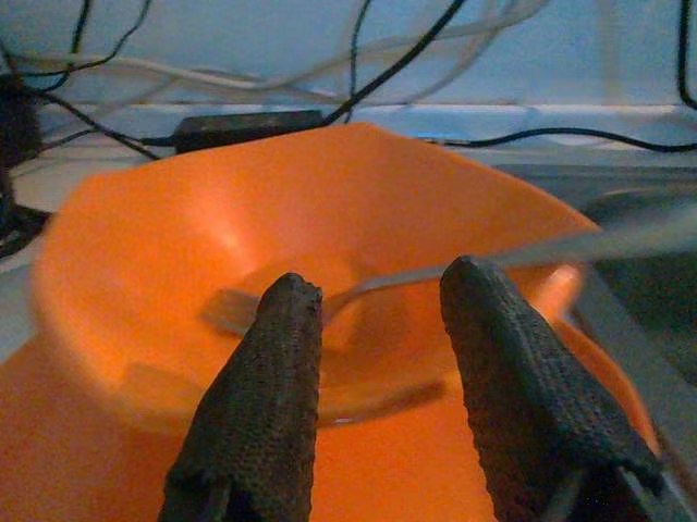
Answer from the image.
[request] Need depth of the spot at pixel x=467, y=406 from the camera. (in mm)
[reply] Roughly 84 millimetres from the viewpoint.
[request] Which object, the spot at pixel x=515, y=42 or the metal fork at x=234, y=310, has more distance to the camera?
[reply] the spot at pixel x=515, y=42
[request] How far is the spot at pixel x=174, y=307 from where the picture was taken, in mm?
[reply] 185 millimetres, roughly.
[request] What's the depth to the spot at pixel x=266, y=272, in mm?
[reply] The depth is 222 millimetres.
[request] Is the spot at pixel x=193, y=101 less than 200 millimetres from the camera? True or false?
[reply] False.
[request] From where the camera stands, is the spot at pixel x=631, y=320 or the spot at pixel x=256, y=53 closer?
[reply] The spot at pixel x=631, y=320 is nearer.
